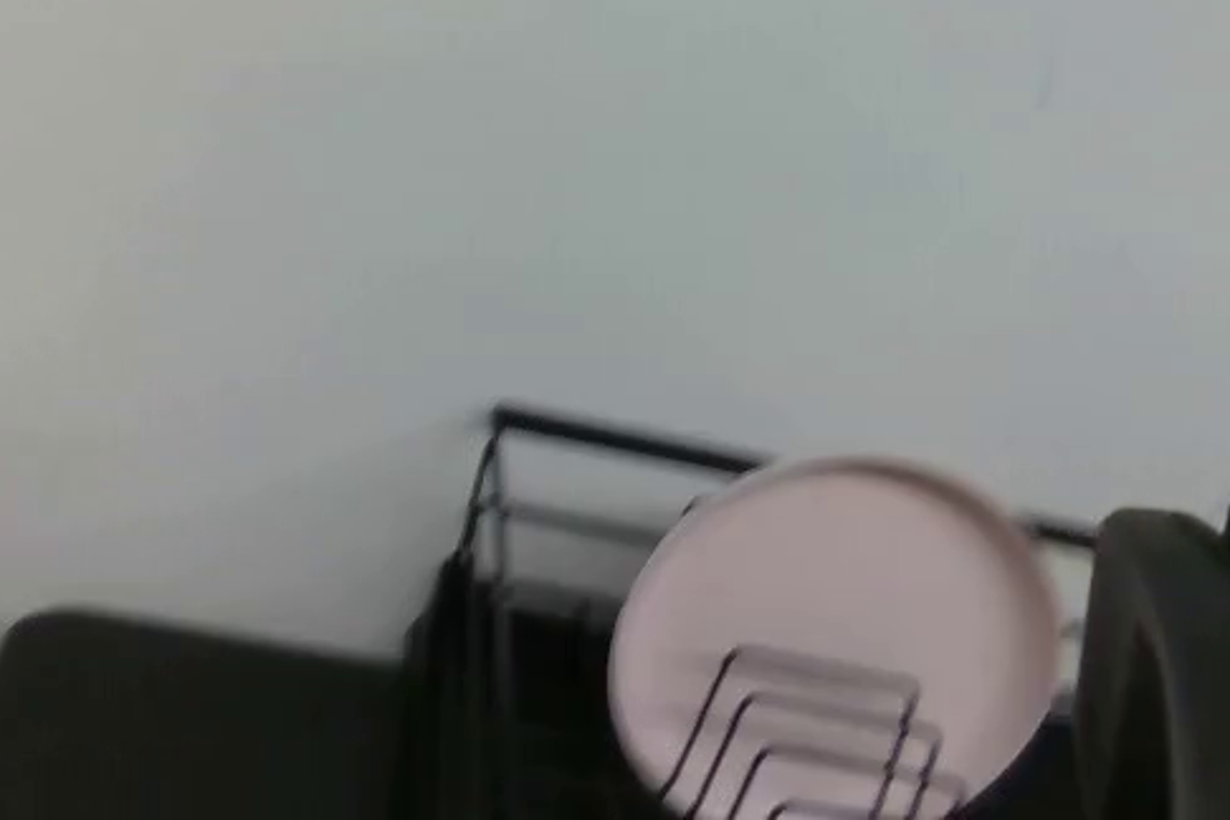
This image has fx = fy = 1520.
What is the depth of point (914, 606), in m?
0.66
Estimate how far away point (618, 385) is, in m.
0.68
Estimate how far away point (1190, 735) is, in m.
0.08
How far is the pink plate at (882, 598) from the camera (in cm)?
65.5
